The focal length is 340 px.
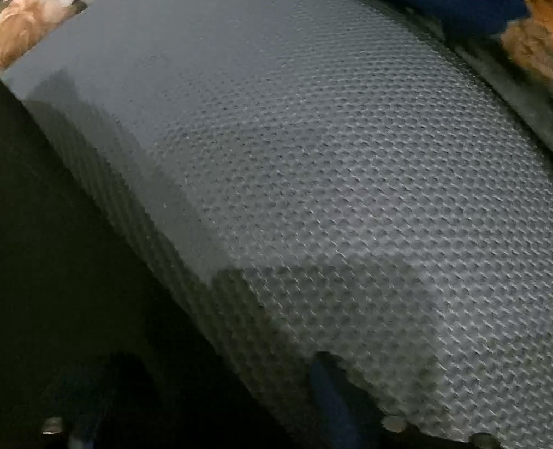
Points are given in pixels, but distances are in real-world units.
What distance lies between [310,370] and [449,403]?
0.184 feet

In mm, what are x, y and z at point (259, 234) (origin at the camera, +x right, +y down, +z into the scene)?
(-7, 4, 140)

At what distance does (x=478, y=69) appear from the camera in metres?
0.160

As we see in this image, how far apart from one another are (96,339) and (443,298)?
0.138 metres

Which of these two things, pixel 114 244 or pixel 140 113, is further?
pixel 140 113

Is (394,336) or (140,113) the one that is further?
(140,113)

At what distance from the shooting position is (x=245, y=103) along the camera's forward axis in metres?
0.173

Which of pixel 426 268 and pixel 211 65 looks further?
pixel 211 65

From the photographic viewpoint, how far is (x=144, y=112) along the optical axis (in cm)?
18.5

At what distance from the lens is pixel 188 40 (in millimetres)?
212

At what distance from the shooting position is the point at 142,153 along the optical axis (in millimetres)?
170

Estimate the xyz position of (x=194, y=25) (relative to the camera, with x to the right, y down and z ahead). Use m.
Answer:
(-0.054, -0.154, 0.220)

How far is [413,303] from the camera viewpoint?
0.119m

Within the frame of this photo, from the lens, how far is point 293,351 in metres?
0.119

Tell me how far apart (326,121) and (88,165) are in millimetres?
136

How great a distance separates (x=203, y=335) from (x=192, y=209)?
2.24 inches

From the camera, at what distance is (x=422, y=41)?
0.578 ft

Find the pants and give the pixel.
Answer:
(5,283)
